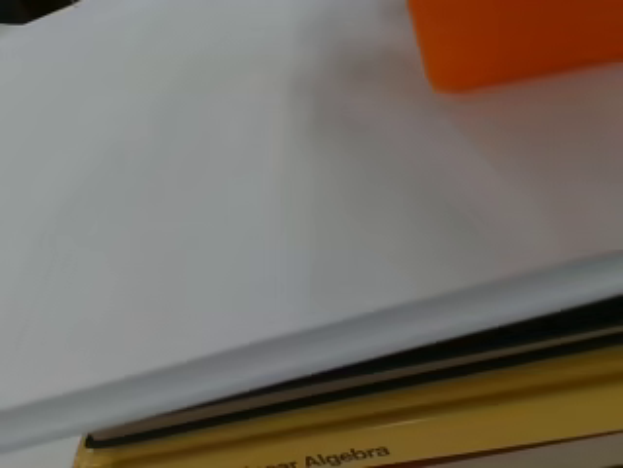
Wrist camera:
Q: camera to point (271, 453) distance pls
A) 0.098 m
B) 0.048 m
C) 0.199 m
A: C) 0.199 m
